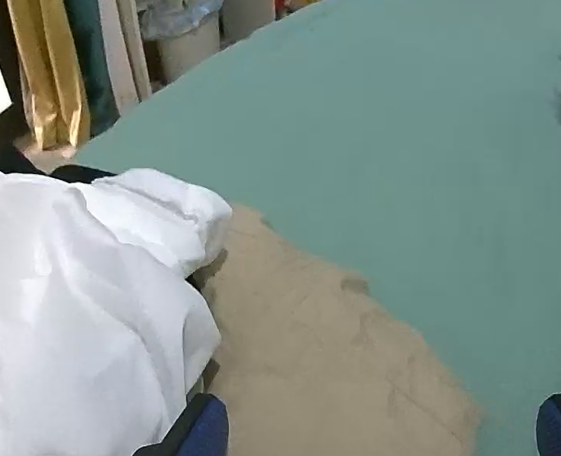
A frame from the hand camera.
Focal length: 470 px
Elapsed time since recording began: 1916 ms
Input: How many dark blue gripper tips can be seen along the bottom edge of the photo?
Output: Two dark blue gripper tips can be seen along the bottom edge.
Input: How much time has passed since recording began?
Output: 1916 ms have passed since recording began.
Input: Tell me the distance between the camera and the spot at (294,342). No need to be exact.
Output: 16 centimeters
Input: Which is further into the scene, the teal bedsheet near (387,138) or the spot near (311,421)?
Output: the teal bedsheet
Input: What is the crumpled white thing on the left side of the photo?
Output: It is a piece of white fabric, bunched up.
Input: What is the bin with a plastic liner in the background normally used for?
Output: It is normally used for holding trash.
